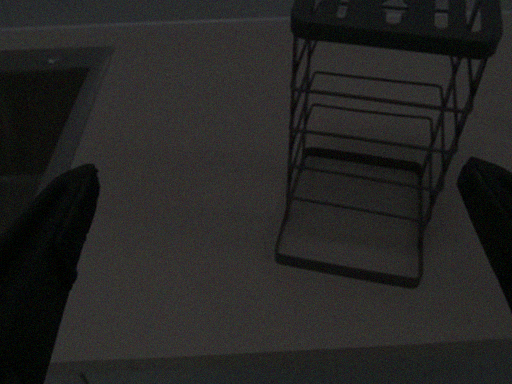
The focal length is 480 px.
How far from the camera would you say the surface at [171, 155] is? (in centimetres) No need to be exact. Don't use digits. forty-eight centimetres
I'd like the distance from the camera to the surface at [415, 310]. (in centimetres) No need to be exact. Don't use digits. thirty-four centimetres
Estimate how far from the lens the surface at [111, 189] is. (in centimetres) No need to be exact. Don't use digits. forty-four centimetres
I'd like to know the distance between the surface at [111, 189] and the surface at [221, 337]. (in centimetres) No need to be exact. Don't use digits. nineteen centimetres
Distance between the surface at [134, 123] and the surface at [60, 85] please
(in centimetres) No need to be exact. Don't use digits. seventeen centimetres
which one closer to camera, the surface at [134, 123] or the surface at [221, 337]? the surface at [221, 337]
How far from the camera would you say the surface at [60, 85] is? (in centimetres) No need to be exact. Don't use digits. sixty-two centimetres
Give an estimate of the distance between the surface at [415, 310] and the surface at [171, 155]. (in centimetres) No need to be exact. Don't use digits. twenty-seven centimetres
